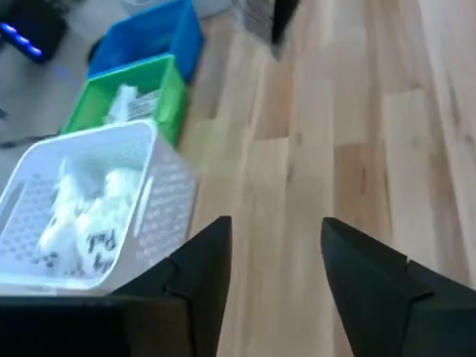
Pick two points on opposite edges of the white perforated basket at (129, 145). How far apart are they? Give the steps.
Physical size: about 20.2 cm
Opposite edges: (0, 198), (192, 209)
Size in pixels = sqrt((192 - 0)^2 + (209 - 198)^2) = 192 px
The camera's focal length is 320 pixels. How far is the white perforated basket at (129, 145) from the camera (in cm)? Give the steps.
Depth = focal length * physical size / size in pixels = 320 * 20.2 / 192 = 33.7 cm
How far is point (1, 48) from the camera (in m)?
3.327
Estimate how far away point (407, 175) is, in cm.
25.3
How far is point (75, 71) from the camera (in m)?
2.712
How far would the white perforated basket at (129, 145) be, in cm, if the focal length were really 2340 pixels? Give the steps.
Depth = focal length * physical size / size in pixels = 2340 * 20.2 / 192 = 246.2 cm
